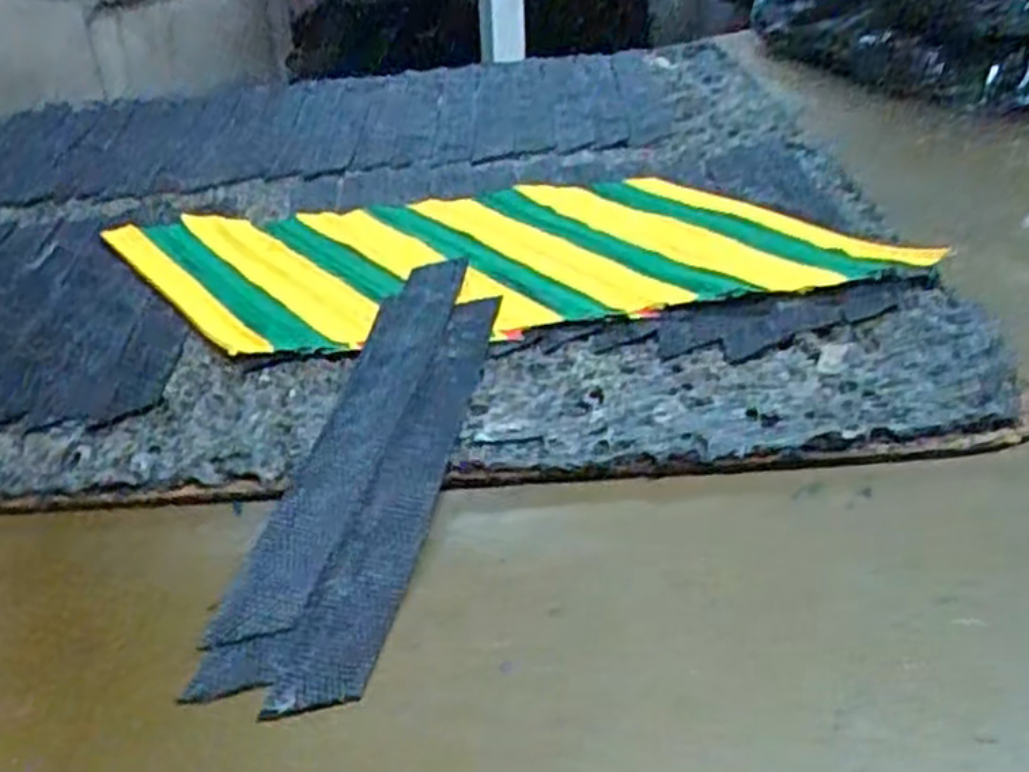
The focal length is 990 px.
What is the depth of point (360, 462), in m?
0.36
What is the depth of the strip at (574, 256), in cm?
47.9
